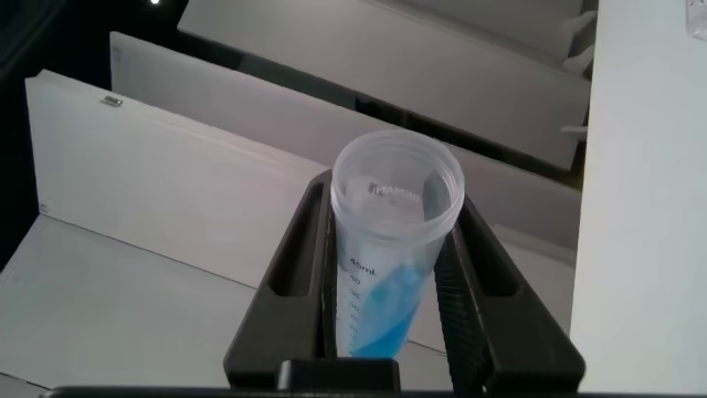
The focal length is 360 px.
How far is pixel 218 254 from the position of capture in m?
1.068

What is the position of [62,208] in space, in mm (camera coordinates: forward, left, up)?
(1124, 905, -34)

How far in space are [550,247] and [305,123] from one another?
774 mm

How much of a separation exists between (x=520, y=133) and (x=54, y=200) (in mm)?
1731

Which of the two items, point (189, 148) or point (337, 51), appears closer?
point (189, 148)

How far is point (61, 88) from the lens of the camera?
93.3 centimetres

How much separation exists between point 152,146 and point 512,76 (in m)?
1.403

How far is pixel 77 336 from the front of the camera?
1.035 metres

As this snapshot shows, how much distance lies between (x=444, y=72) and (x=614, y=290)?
4.562 ft

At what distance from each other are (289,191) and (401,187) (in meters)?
0.831

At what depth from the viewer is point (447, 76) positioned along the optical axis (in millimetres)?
1515

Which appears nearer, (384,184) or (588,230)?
(384,184)

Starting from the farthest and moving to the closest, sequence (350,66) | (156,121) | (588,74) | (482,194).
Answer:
(588,74) → (350,66) → (482,194) → (156,121)

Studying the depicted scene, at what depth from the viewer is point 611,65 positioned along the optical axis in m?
0.386

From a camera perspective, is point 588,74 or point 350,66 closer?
point 350,66

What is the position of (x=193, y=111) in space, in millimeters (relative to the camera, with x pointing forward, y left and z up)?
(1185, 510, 288)

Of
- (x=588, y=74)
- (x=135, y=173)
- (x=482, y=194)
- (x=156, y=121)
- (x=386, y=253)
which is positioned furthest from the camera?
(x=588, y=74)

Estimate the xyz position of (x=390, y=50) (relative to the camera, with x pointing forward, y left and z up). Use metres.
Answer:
(1.518, -0.186, 0.627)

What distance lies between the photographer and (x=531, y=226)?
1.118m

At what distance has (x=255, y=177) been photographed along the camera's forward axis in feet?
3.035

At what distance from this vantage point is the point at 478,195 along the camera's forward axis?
43.46 inches

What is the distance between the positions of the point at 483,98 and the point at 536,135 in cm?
27.4

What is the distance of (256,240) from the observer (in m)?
1.011
